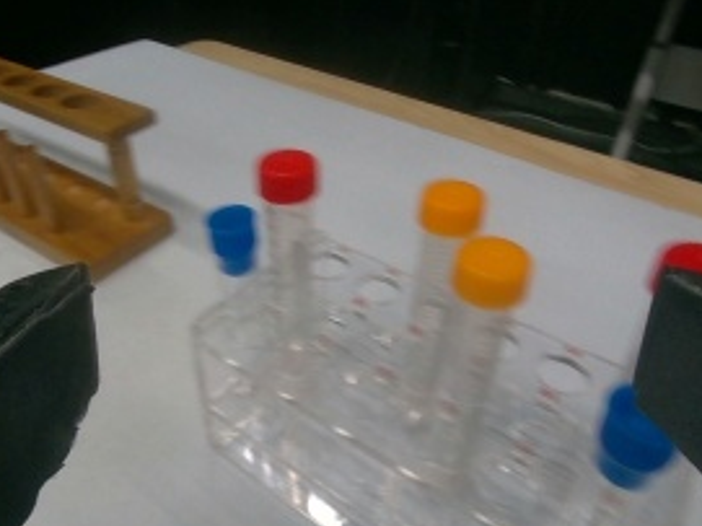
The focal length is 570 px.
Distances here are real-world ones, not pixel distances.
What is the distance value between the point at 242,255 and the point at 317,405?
0.05 meters

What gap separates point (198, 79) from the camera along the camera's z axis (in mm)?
582

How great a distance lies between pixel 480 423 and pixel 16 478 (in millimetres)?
139

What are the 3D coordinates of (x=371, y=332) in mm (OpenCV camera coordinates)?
(7, 25, 202)

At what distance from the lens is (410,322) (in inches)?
8.06

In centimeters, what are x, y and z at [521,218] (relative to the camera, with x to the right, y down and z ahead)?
(11.6, -3.0, 39.6)

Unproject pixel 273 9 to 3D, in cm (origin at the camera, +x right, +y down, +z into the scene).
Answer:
(-22.6, -73.5, 160.2)

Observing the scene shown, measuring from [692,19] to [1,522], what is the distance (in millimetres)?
1945

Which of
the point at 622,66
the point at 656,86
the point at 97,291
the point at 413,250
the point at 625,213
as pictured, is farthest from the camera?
the point at 622,66

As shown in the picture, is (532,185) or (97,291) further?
(532,185)

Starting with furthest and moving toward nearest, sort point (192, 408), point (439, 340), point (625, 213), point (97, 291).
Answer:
point (625, 213), point (97, 291), point (192, 408), point (439, 340)

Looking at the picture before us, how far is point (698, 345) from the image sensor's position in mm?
79

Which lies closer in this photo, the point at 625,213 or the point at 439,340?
the point at 439,340

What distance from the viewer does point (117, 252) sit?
1.064 ft

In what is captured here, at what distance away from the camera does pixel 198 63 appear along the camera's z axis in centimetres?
62.0

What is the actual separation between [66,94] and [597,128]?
1948 millimetres

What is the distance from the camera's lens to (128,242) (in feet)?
1.08

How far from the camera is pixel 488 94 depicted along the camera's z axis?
6.845 feet

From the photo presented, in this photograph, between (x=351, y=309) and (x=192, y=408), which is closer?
(x=351, y=309)

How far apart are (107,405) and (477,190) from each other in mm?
191

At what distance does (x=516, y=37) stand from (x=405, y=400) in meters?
2.18

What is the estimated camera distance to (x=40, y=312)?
0.07 meters

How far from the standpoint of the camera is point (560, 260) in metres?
0.36
